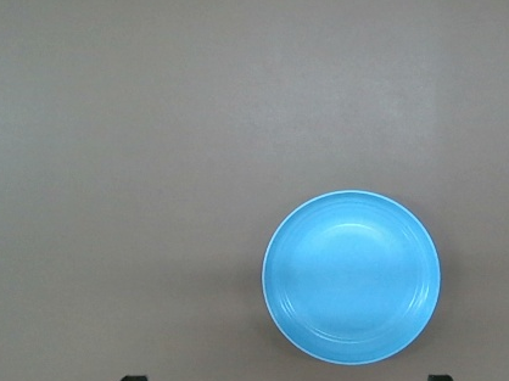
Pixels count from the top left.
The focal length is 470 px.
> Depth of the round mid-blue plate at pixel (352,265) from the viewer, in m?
0.539m
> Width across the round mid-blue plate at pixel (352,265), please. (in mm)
194mm
